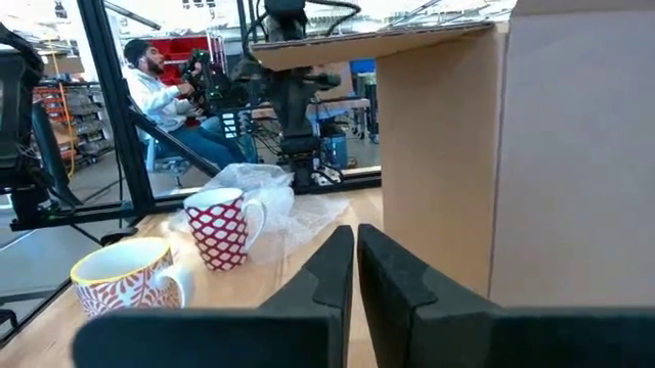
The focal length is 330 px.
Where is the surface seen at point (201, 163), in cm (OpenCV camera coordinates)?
(-28.3, -5.0, 74.2)

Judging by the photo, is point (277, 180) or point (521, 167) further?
point (277, 180)

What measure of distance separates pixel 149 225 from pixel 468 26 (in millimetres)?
679

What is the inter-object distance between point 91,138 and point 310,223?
4248 mm

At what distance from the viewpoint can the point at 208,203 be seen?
458 millimetres

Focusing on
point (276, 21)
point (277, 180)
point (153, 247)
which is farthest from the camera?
point (277, 180)

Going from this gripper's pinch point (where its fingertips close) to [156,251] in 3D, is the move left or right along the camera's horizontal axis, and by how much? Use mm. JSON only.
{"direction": "left", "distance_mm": 186}

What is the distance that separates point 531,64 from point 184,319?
19.0 cm

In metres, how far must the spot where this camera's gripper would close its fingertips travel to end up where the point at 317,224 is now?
0.485

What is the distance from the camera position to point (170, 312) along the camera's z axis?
34 mm

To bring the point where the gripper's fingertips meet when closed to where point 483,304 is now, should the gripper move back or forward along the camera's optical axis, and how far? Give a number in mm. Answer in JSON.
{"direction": "back", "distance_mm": 50}

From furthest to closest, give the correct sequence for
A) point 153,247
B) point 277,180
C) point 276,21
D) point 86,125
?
point 86,125 > point 277,180 > point 276,21 > point 153,247

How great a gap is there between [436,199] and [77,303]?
468 millimetres

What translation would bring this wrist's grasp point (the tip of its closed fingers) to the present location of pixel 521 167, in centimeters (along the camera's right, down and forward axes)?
(9.7, -2.8, 7.3)

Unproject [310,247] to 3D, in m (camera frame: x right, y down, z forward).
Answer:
(-0.026, 0.096, 0.511)

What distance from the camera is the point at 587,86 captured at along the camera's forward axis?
0.542 feet

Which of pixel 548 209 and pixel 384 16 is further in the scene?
pixel 384 16

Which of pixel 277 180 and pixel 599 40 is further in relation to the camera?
pixel 277 180

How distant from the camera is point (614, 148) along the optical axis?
0.176 m

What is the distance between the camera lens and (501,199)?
0.190m

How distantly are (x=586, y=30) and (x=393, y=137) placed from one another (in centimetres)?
20.5

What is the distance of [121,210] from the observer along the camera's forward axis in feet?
2.345

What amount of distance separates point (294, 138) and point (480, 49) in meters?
0.554

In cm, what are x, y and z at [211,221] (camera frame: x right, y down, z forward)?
(-15.8, 4.9, 45.2)

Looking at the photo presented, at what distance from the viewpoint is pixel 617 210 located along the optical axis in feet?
0.617

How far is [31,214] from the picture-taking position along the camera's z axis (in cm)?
67.3

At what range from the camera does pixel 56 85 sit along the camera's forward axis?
3472 mm
